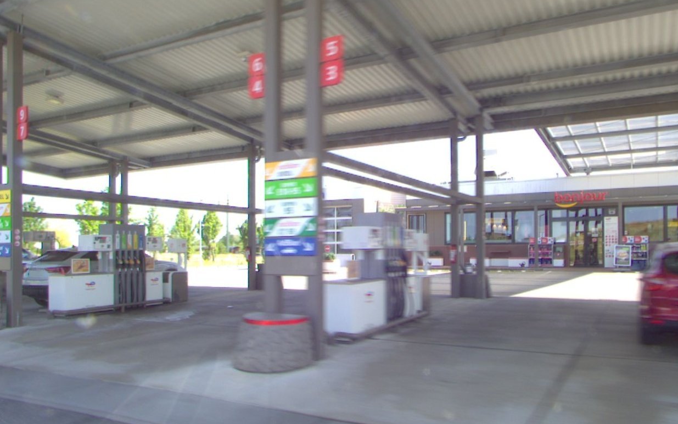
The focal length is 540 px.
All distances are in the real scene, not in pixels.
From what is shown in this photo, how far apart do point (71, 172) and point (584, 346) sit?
23910mm

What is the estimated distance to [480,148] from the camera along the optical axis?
14222 millimetres

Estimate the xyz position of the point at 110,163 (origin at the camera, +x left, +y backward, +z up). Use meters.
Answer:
(9.00, -21.73, 1.82)

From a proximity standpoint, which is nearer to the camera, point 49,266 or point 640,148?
point 49,266

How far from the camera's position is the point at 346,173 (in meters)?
9.30

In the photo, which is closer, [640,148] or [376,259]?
[376,259]

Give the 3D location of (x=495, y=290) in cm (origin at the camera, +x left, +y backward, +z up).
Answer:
(-496, -1680, -238)

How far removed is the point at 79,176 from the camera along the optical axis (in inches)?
977

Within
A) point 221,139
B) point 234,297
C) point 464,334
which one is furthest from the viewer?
point 221,139

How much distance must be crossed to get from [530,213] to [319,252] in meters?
22.9

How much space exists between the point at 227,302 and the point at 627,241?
19.5 metres

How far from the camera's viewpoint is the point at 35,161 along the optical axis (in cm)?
2416

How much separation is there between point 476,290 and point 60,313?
33.0 ft

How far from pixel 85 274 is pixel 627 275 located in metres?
20.0

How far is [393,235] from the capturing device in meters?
9.60

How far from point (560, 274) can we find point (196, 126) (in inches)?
634

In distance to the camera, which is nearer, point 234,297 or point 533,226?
point 234,297

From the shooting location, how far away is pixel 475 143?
14238 millimetres

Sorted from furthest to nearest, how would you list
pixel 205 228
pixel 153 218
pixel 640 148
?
pixel 205 228, pixel 153 218, pixel 640 148

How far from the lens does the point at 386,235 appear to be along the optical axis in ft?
30.6

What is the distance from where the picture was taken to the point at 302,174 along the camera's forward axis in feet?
24.0

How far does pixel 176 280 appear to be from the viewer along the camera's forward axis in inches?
565

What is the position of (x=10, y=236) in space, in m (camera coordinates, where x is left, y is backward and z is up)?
(6.35, -10.65, -0.47)
